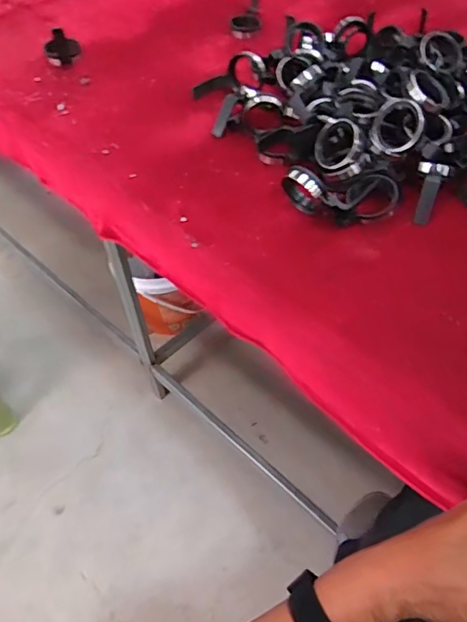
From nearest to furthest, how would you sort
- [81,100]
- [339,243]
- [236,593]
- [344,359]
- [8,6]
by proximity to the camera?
[344,359]
[339,243]
[81,100]
[236,593]
[8,6]

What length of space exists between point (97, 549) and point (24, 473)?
262 millimetres

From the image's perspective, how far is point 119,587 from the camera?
1.001 meters

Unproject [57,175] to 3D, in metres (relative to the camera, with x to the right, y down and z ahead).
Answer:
(-0.288, -0.219, 0.845)

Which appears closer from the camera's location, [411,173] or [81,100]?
[411,173]

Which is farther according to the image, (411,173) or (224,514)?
(224,514)

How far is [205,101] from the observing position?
34.63 inches

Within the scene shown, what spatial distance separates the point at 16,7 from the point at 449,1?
36.12 inches

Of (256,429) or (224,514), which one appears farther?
(256,429)

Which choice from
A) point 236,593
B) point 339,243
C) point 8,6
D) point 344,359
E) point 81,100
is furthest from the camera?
point 8,6

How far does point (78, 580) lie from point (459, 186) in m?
1.036

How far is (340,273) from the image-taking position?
25.17 inches

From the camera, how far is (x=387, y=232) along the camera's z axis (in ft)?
2.296

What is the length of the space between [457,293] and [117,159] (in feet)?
1.730

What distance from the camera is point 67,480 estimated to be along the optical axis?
1.140 metres

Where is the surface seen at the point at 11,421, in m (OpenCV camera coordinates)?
(-0.531, 0.271, 1.196)

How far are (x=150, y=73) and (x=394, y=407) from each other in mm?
735

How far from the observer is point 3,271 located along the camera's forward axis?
4.884ft

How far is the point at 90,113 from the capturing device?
859 mm

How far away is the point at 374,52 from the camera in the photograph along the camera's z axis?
0.870 meters

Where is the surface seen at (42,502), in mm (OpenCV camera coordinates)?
(-432, 440, 1115)

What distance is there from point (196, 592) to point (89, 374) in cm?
59.0

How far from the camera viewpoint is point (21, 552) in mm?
1049
